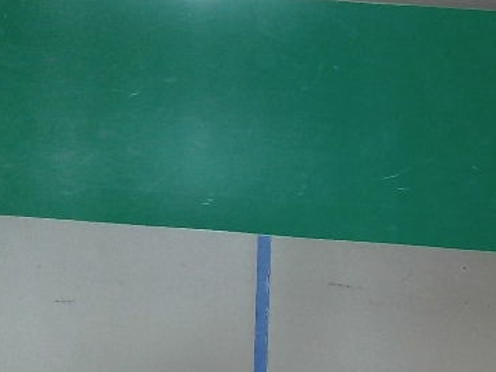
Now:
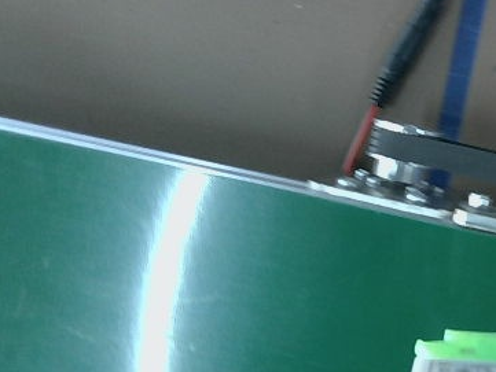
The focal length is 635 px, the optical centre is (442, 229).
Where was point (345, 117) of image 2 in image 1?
out of view
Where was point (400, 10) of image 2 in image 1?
out of view
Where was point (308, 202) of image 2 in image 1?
out of view
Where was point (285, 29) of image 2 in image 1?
out of view
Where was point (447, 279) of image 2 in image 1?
out of view
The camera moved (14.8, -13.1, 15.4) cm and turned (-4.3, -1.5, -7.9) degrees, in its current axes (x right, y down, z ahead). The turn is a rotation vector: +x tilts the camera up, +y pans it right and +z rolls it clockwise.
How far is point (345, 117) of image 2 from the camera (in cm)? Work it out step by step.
In image 1: out of view, so can't triangulate
Estimated depth ≈ 27.1 cm
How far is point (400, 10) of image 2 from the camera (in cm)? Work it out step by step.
In image 1: out of view, so can't triangulate
Estimated depth ≈ 26.3 cm
